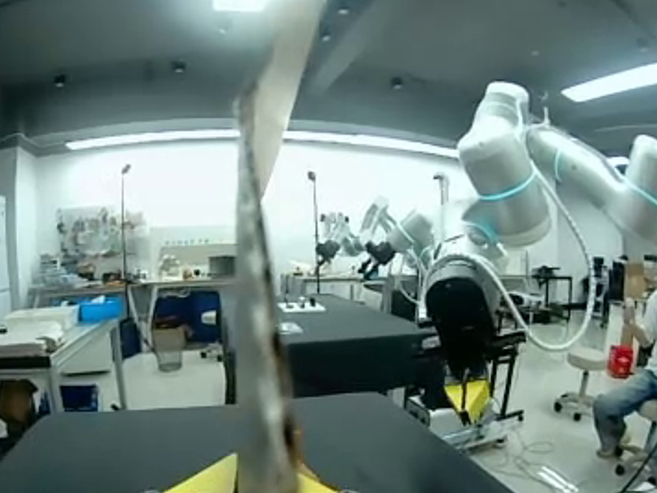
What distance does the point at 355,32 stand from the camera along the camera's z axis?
10.030ft

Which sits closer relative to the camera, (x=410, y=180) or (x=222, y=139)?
(x=222, y=139)

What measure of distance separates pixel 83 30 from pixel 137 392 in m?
3.308

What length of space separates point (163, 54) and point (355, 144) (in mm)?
2573

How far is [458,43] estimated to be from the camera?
3617 mm

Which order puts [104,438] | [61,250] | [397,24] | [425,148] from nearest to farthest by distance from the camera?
[104,438] → [397,24] → [61,250] → [425,148]

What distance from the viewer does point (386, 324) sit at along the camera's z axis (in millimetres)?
1474

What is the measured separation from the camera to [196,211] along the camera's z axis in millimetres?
4295

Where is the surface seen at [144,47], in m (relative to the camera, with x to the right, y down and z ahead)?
(-1.701, -2.144, 3.287)

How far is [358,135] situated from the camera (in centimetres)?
477.2

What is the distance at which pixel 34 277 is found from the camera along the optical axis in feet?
11.466

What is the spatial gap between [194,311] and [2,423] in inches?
92.68

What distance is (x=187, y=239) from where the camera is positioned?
4.239 m

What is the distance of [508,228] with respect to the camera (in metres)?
0.549

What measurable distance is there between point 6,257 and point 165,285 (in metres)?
1.818

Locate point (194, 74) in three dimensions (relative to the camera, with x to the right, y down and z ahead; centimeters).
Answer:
(-144.8, -210.5, 411.0)

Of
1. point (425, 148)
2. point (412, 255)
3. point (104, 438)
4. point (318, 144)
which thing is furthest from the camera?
point (425, 148)

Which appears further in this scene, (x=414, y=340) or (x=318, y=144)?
(x=318, y=144)

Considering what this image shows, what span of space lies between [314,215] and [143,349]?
8.029ft

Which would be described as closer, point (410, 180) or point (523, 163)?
point (523, 163)

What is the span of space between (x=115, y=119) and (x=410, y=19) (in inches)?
130.70

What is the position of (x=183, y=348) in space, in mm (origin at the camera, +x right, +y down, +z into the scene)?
(-1433, 997, 3573)

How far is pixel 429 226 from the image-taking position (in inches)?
60.24
